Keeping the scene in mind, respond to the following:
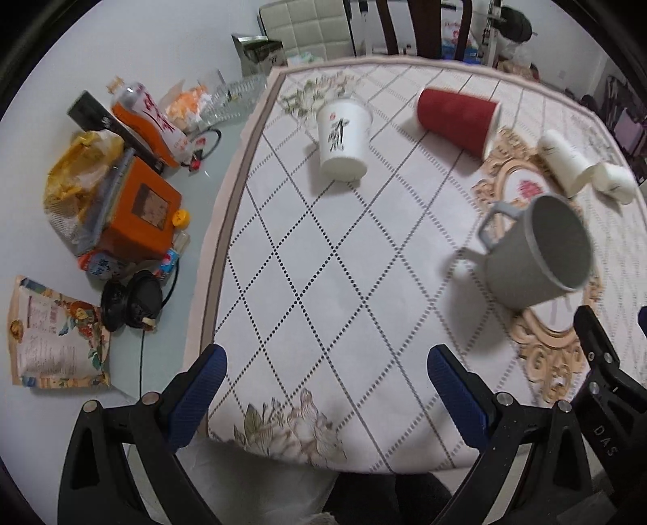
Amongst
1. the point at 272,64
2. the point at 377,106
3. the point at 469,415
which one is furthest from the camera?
the point at 272,64

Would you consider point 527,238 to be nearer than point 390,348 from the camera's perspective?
Yes

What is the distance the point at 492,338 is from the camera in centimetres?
20.8

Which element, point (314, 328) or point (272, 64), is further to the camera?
point (272, 64)

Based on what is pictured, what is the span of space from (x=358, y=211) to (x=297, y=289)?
0.114 m

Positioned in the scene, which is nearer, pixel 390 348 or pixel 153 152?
pixel 390 348

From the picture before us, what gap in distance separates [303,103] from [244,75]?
0.677 metres

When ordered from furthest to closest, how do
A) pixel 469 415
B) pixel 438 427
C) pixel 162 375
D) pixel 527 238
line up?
pixel 162 375 → pixel 438 427 → pixel 527 238 → pixel 469 415

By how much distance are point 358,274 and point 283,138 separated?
0.817 feet

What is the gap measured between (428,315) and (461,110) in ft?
0.819

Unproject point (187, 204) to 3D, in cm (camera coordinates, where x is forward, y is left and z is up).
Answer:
(35.2, 22.8, 11.4)

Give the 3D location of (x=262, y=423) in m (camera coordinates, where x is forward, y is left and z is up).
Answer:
(0.228, 0.068, -0.162)

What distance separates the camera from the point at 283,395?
0.234 m

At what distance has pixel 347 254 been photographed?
0.874 feet

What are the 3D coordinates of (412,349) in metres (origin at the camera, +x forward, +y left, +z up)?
(0.224, -0.085, -0.074)

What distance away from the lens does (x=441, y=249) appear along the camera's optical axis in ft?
0.810

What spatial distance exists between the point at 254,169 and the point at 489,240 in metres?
0.323

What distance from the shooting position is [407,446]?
7.61 inches

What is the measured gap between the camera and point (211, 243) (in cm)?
30.8

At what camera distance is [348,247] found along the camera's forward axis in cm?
26.9

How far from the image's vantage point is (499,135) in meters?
0.276

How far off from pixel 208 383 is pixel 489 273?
259 mm

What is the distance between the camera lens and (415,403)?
20.7 centimetres
